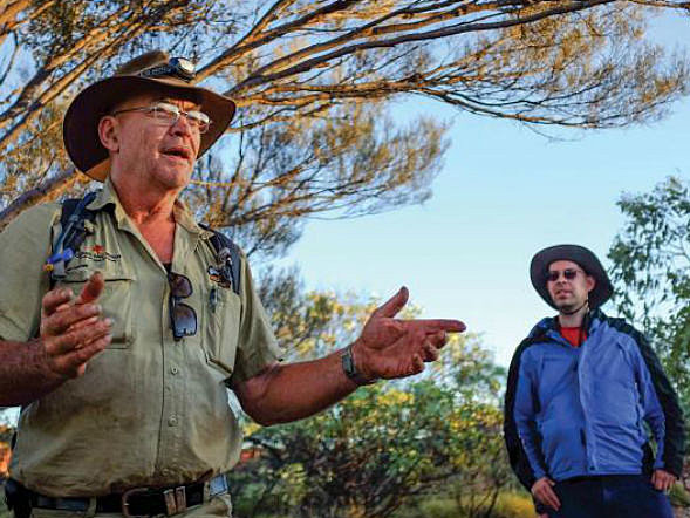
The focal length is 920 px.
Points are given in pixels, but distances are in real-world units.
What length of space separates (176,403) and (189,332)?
0.58ft

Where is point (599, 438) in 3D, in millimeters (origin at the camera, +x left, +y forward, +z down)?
(-1178, 4271, 834)

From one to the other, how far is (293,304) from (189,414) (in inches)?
361

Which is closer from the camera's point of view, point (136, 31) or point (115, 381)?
point (115, 381)

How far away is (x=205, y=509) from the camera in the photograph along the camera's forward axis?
2142 millimetres

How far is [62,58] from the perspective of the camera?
717 centimetres

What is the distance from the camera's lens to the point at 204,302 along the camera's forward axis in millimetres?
2297

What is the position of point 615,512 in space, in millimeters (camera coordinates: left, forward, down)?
(-1210, 4122, 1135)

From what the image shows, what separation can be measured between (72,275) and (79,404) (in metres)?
0.30

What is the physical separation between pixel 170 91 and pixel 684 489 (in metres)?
8.35

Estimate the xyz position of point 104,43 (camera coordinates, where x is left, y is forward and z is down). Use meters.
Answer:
(1.93, 7.31, -1.73)

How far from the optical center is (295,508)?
10.1 m

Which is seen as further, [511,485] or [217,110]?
[511,485]

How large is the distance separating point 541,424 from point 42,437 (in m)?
2.96

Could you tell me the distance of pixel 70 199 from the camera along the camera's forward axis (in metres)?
2.36

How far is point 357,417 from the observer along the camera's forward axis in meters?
10.2

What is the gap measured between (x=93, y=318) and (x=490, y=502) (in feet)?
30.9

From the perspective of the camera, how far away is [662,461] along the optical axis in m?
4.27

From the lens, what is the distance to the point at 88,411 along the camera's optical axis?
80.7 inches

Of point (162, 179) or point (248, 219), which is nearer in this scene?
point (162, 179)

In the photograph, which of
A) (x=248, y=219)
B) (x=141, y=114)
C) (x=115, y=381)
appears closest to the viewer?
(x=115, y=381)

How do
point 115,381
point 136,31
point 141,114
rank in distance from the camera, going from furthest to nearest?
1. point 136,31
2. point 141,114
3. point 115,381

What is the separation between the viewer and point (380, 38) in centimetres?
704
